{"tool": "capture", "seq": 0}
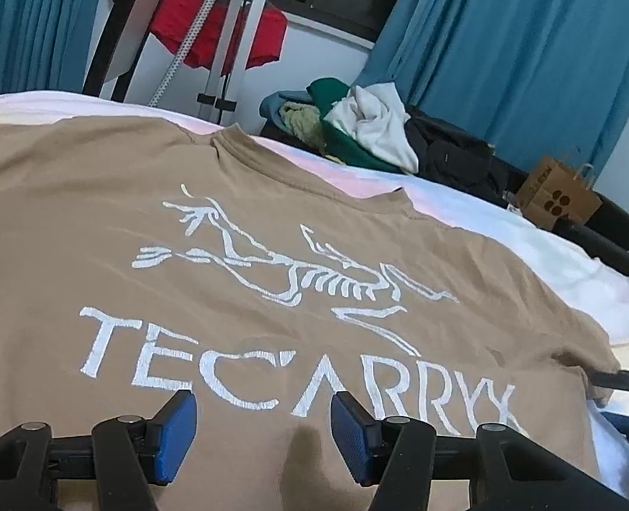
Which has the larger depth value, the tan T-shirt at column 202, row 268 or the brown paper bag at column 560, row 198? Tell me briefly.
The brown paper bag is further away.

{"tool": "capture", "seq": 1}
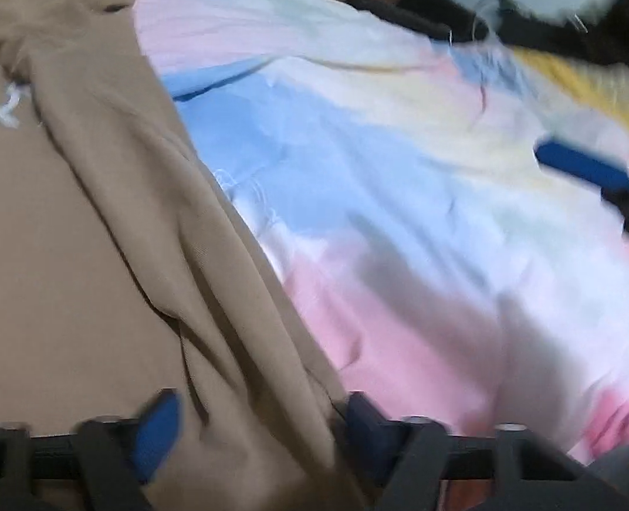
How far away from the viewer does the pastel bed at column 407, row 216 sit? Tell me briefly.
32 centimeters.

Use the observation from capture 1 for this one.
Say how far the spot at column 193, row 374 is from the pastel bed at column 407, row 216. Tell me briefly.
Estimated: 22 centimeters.

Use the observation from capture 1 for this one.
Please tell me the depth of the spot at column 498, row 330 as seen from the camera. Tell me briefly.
Estimated at 25 centimeters.

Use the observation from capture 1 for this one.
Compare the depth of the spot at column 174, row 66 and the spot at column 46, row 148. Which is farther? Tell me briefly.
I'd go with the spot at column 174, row 66.

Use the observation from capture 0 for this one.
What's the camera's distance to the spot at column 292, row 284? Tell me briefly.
About 32 centimeters from the camera.

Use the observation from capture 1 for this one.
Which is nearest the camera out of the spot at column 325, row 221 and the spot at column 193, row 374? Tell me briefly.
That would be the spot at column 193, row 374.

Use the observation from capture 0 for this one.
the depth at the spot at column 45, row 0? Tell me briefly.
I'd estimate 119 centimeters.

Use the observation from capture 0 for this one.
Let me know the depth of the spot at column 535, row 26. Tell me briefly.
Estimated at 149 centimeters.

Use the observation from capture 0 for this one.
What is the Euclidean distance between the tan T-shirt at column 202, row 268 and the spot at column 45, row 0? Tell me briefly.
About 159 centimeters, straight-line.

